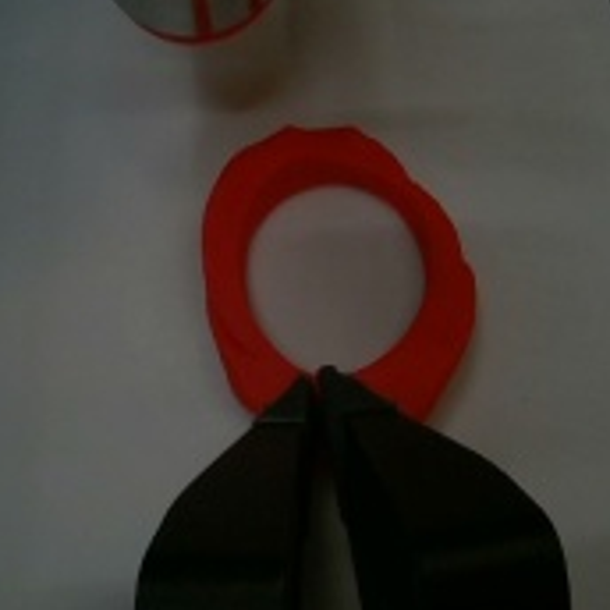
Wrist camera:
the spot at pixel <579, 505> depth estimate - 14.3 cm
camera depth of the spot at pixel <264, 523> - 8.0 cm
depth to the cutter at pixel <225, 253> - 15.8 cm
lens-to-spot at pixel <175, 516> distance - 8.2 cm
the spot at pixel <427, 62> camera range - 19.6 cm
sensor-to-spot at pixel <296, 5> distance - 20.5 cm
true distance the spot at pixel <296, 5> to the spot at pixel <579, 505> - 15.6 cm
